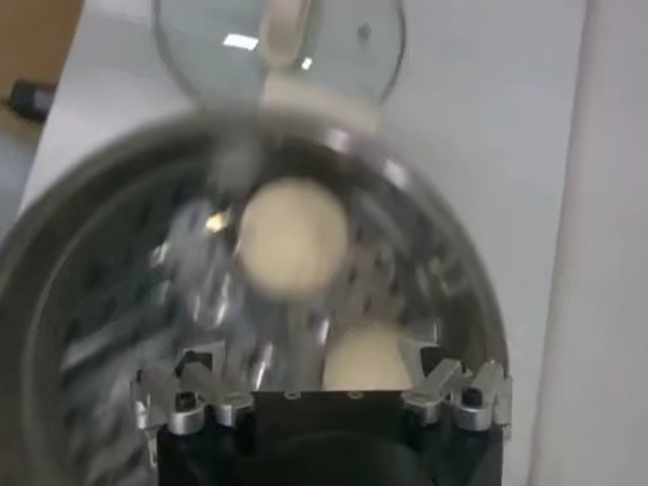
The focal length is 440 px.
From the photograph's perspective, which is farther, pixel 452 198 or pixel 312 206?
pixel 452 198

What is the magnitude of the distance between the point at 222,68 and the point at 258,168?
0.229m

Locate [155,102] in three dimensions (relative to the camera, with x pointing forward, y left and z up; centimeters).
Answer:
(45.4, 18.0, 14.9)

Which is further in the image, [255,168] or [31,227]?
[255,168]

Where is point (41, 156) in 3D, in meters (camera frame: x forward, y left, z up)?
(0.422, 0.285, 0.087)

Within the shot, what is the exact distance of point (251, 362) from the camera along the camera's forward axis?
0.293 meters

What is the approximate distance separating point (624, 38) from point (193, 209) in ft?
1.924

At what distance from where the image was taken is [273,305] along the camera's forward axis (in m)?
0.299

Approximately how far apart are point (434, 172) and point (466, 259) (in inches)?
9.89

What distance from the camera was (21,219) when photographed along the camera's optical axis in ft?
0.695

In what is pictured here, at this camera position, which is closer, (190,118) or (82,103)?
(190,118)

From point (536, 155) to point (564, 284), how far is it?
0.152 meters

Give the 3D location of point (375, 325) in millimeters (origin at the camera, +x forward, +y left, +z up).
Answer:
(300, -34, -56)

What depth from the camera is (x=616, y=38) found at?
1.871ft

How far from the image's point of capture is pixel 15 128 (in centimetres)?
107.0

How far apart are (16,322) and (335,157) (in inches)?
8.28

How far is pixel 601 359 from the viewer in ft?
1.617

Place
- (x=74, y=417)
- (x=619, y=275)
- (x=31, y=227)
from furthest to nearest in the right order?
(x=619, y=275) → (x=74, y=417) → (x=31, y=227)

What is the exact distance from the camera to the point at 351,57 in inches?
19.67

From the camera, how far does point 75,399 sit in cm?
26.4

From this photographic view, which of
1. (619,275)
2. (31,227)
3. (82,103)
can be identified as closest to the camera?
(31,227)

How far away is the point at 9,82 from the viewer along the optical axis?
107.0 cm

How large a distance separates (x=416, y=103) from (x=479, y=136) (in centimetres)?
8.3
